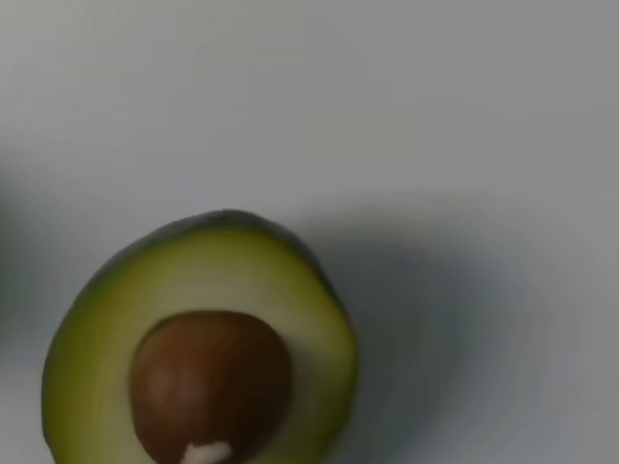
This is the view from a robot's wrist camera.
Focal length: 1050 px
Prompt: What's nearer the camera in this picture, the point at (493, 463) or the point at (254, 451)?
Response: point at (254, 451)

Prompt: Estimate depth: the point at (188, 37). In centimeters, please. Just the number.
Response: 25.7

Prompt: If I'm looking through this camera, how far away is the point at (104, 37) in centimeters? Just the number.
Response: 26.0

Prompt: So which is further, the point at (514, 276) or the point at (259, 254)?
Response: point at (514, 276)

